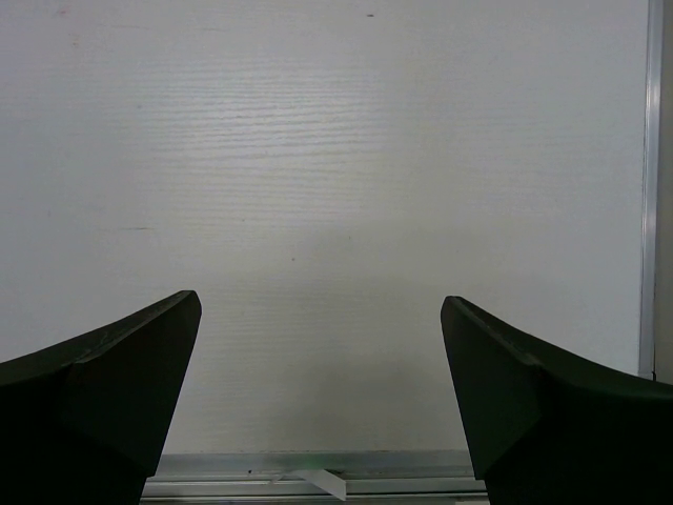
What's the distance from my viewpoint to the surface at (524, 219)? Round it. Looks like 11 inches.
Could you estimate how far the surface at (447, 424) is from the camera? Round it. The surface at (447, 424) sits about 11 inches away.
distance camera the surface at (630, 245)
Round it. About 11 inches from the camera.
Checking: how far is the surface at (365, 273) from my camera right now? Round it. Around 11 inches.
